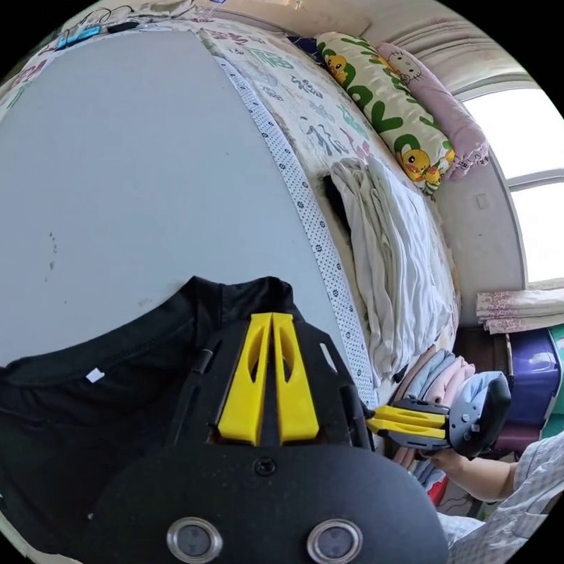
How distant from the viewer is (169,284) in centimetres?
14.0

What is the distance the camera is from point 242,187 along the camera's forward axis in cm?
19.8

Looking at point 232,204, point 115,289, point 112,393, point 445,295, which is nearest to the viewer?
point 112,393

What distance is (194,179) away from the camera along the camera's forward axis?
170 mm

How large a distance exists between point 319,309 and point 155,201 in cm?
19.8

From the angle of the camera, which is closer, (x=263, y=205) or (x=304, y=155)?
(x=263, y=205)

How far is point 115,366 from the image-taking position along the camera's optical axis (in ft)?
0.33

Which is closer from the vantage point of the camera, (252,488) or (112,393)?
(252,488)

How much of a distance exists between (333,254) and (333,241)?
2.0 cm

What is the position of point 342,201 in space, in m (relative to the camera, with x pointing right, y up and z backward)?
(0.085, 0.115, -0.264)

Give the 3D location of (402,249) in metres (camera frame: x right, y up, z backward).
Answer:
(0.173, 0.052, -0.258)

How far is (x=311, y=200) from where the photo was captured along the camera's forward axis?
0.834 ft

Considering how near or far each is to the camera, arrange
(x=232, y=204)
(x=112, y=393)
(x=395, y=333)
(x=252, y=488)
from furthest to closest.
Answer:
(x=395, y=333) → (x=232, y=204) → (x=112, y=393) → (x=252, y=488)

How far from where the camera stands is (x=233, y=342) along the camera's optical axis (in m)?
0.09

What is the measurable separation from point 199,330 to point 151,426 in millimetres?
85

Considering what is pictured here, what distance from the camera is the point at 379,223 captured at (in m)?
0.27

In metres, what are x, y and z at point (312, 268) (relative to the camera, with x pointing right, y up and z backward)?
(0.035, 0.016, -0.228)

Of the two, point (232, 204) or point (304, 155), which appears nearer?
point (232, 204)

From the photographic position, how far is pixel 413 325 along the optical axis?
0.29m

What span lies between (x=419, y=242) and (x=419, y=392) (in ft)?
0.90

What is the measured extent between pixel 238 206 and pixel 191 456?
7.81 inches

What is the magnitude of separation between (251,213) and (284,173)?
0.09 m

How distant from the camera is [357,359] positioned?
0.799 feet
